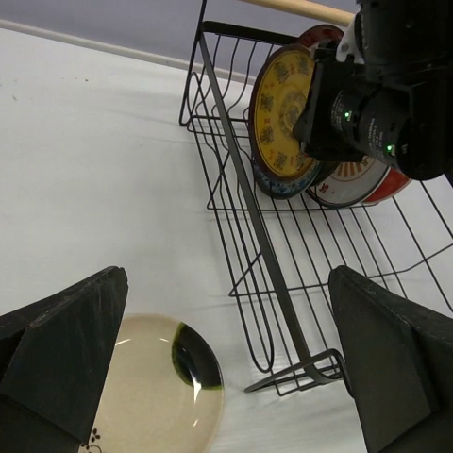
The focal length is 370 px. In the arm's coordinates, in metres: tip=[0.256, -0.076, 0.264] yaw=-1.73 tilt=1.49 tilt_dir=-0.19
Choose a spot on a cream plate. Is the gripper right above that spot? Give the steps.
Cream plate: pixel (160, 405)
Spot straight below the gripper: (143, 392)
Gap right in the picture ≈ 0.019 m
Gap up in the picture ≈ -0.010 m
Picture right, in the arm's axes = (cos(yaw), sin(yaw)) = (cos(-1.73), sin(-1.73)) = (-0.159, -0.987)
Picture up, in the arm's axes = (-sin(yaw), cos(yaw)) = (0.987, -0.159)
Move = gap right * picture right + gap up * picture up = 0.019 * (-0.159, -0.987) + (-0.010) * (0.987, -0.159) = (-0.013, -0.017) m
New position = tip + move = (0.256, -0.076) + (-0.013, -0.017) = (0.243, -0.093) m
Length of the move = sqrt((-0.013)^2 + (-0.017)^2) = 0.021 m
Lined up (within 0.02 m)? 0.021 >= 0.02, so no
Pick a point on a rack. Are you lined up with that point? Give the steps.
Rack: pixel (282, 245)
Spot straight below the gripper: (143, 392)
Gap right in the picture ≈ 0.160 m
Gap up in the picture ≈ 0.196 m
Picture right, in the arm's axes = (cos(yaw), sin(yaw)) = (cos(-1.73), sin(-1.73)) = (-0.159, -0.987)
Picture up, in the arm's axes = (-sin(yaw), cos(yaw)) = (0.987, -0.159)
Move = gap right * picture right + gap up * picture up = 0.160 * (-0.159, -0.987) + 0.196 * (0.987, -0.159) = (0.168, -0.189) m
New position = tip + move = (0.256, -0.076) + (0.168, -0.189) = (0.424, -0.265) m
Length of the move = sqrt(0.168^2 + (-0.189)^2) = 0.253 m
Lined up (within 0.02 m)? 0.253 >= 0.02, so no
